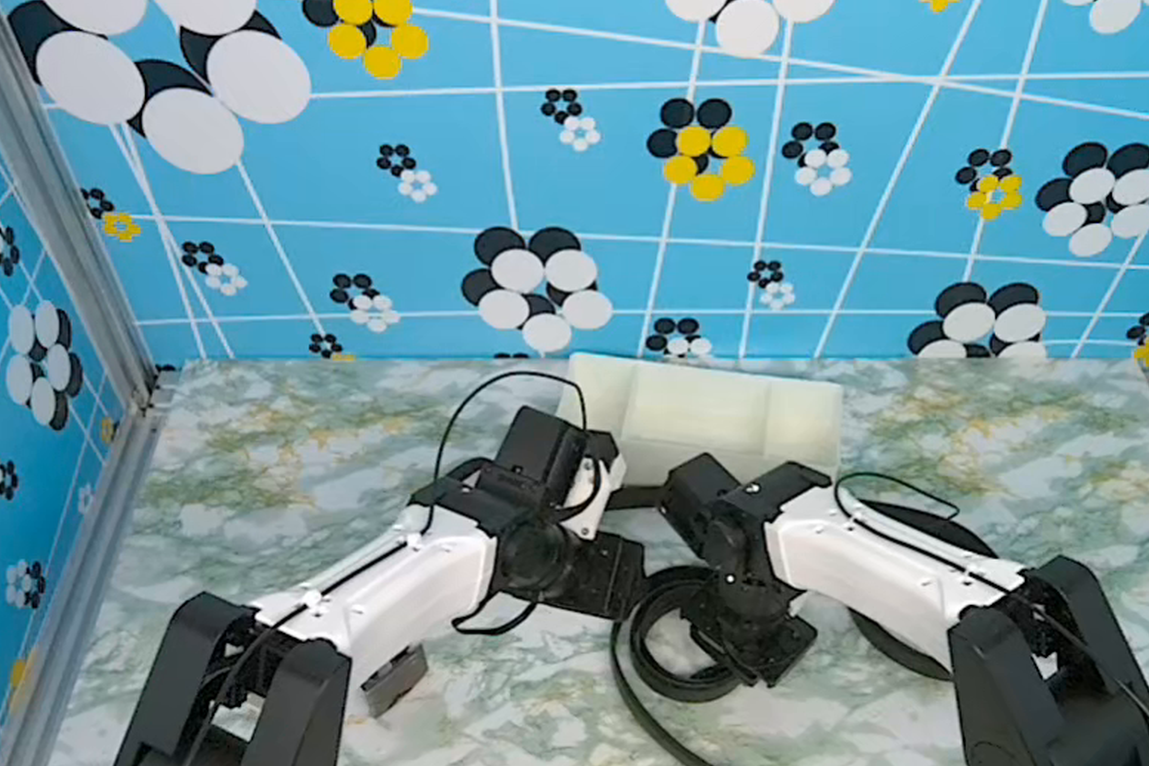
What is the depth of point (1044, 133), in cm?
103.3
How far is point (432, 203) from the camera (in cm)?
108.8
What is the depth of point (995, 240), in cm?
113.0
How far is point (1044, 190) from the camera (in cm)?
108.0
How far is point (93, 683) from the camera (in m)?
0.994
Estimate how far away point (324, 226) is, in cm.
109.8
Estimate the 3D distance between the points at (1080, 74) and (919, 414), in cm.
37.5
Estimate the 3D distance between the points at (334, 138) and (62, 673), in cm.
56.8
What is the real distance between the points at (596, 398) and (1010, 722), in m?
0.674
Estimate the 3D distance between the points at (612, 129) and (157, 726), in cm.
71.3
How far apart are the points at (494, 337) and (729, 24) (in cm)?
44.1
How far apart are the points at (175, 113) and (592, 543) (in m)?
0.566
